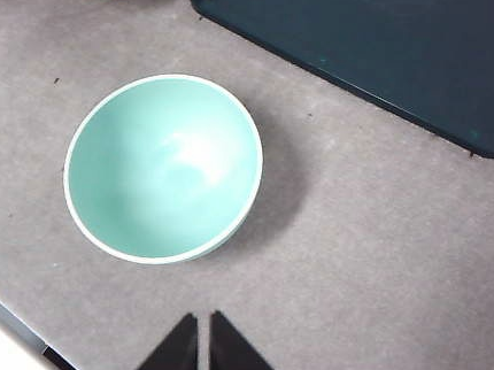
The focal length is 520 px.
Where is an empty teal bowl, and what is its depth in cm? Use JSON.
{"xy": [163, 167], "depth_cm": 36.1}
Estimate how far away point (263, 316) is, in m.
0.320
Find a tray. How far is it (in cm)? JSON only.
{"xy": [388, 23], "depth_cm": 36.3}
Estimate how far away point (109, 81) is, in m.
0.400
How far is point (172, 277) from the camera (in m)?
0.340
